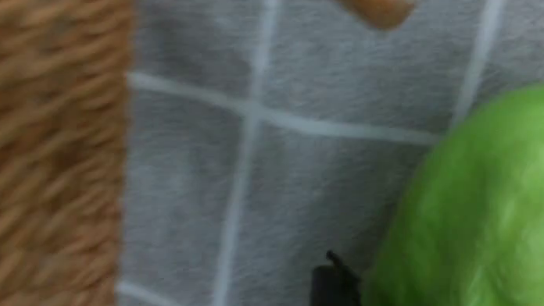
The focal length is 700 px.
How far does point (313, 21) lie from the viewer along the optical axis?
136 millimetres

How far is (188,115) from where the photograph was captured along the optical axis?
14.8 cm

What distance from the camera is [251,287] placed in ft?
0.524

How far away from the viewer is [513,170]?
101mm

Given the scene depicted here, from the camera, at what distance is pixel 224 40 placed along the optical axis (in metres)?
0.141

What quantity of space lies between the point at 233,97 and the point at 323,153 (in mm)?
22

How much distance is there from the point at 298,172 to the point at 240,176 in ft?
0.042

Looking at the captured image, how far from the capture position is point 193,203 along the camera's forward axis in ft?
0.508

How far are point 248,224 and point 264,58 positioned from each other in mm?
37

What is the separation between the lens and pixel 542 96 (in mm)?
108

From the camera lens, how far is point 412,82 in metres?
0.137

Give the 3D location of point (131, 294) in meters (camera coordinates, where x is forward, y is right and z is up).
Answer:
(0.166, -0.033, -0.033)

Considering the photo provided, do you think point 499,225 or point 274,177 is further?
point 274,177

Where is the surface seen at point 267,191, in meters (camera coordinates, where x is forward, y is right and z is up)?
(0.151, -0.001, -0.008)

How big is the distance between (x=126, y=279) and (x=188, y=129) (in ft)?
0.135

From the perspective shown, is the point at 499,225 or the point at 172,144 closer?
the point at 499,225

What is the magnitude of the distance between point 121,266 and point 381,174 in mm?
64

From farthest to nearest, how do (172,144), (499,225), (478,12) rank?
(172,144)
(478,12)
(499,225)

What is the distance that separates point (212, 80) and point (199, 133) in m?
0.012

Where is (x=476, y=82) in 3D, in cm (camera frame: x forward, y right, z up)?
(13.4, 3.9, 1.3)

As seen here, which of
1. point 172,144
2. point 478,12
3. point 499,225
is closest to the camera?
point 499,225

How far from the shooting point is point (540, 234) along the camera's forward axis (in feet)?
0.324
